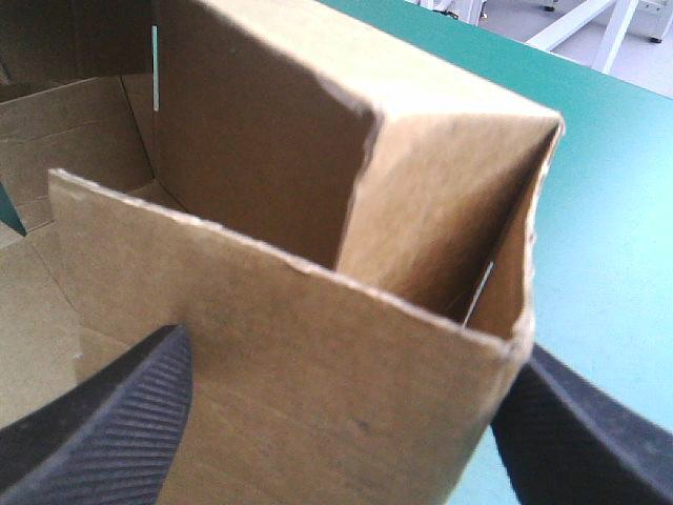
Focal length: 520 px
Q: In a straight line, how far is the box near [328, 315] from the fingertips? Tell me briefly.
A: The straight-line distance between the gripper tips and the box near [328, 315] is 0.023 m.
